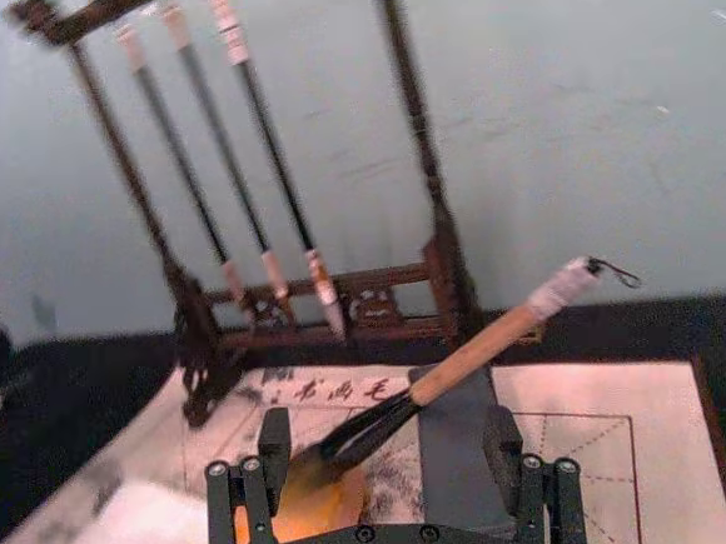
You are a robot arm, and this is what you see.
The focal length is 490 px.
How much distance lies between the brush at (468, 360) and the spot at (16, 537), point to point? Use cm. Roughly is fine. 40 centimeters.
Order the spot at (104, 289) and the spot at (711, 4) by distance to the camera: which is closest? The spot at (711, 4).
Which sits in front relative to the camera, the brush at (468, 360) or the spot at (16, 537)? The brush at (468, 360).
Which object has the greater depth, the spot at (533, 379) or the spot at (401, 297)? The spot at (401, 297).
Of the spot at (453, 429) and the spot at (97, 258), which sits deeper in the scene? The spot at (97, 258).
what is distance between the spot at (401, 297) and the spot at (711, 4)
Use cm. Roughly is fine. 33 centimeters.
